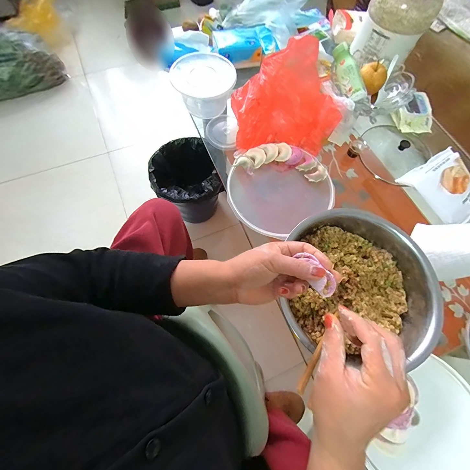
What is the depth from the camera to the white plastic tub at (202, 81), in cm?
64.8
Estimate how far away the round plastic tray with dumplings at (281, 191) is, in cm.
58.0
